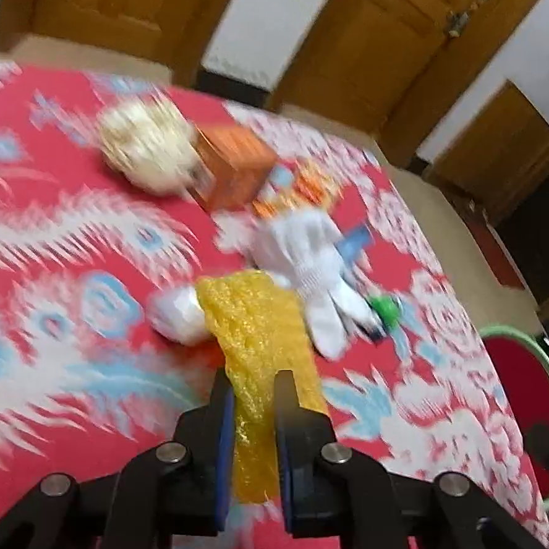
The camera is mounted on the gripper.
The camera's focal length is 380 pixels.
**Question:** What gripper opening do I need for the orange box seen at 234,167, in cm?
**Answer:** Approximately 4.7 centimeters.

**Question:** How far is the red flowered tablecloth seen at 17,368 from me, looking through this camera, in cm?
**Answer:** Somewhere near 14.1 centimeters.

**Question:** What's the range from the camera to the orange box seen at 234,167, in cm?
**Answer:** It's 22.7 centimeters away.

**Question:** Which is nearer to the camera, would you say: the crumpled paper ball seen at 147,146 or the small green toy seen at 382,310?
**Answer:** The crumpled paper ball is in front.

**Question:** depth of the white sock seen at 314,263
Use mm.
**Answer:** About 208 millimeters.

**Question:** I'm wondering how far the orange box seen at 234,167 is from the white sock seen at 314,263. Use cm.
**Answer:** 7.8 centimeters

